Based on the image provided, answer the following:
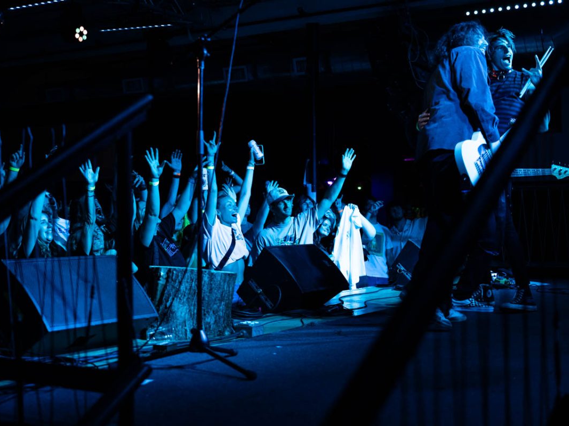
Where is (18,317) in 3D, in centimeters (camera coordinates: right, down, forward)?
(-148, 58, 333)

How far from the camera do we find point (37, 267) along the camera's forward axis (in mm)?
3413

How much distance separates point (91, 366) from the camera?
10.5 feet

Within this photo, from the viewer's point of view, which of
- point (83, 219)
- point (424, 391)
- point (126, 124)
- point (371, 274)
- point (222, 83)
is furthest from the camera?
point (222, 83)

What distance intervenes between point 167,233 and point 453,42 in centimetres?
286

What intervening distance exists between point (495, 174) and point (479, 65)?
259 centimetres

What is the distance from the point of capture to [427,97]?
3967 millimetres

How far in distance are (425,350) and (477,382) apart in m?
0.58

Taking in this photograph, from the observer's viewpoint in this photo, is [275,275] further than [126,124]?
Yes

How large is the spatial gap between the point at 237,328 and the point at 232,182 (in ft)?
11.2

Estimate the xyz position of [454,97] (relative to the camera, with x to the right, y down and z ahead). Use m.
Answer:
(1.08, -0.73, 3.74)

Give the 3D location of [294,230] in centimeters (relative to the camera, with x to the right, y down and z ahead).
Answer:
(11, 20, 672)

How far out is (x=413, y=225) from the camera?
365 inches

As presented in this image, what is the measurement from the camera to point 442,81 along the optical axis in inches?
149

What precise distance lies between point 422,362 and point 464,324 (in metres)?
0.86

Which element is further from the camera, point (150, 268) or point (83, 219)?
point (83, 219)

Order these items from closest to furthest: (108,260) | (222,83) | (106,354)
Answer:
(106,354), (108,260), (222,83)

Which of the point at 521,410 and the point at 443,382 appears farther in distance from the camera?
the point at 443,382

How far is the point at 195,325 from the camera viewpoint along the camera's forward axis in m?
3.97

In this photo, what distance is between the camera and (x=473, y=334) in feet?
11.0

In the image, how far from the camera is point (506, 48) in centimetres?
452

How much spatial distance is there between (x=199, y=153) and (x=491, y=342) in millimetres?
1869

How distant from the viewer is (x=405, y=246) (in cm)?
793
